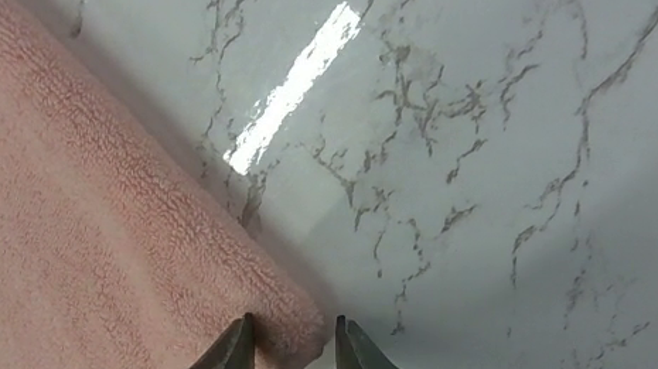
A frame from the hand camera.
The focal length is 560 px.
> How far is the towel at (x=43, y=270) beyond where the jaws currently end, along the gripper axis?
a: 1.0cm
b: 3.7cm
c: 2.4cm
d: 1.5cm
b: 3.7cm
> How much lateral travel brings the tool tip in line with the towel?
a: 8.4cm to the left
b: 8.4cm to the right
a: 8.4cm to the left
